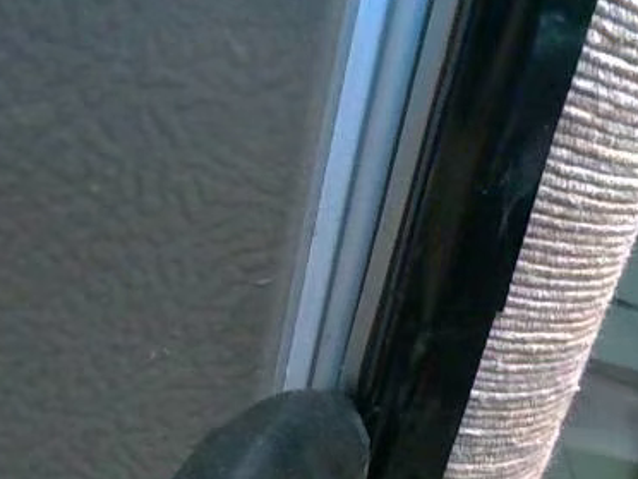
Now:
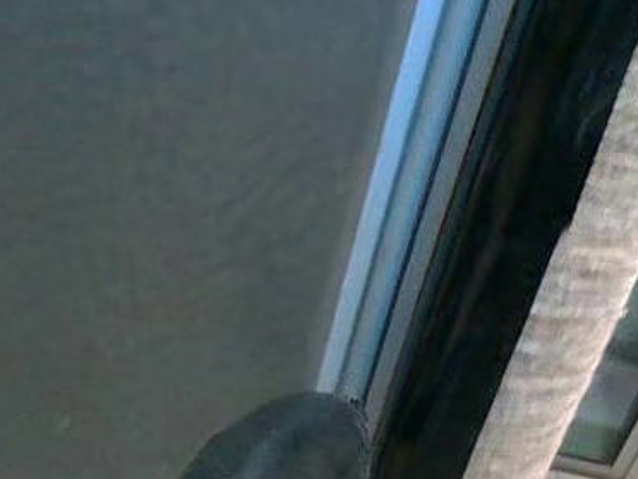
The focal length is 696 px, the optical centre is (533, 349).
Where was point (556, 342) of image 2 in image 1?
moved
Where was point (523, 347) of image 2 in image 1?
moved
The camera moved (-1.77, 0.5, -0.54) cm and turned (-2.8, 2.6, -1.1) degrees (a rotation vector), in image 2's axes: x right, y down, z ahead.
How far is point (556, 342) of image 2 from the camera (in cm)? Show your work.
Match in image 1: it moved, so can't triangulate
Estimated depth ≈ 10.8 cm
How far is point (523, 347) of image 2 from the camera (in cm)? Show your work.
Match in image 1: it moved, so can't triangulate
Estimated depth ≈ 10.5 cm
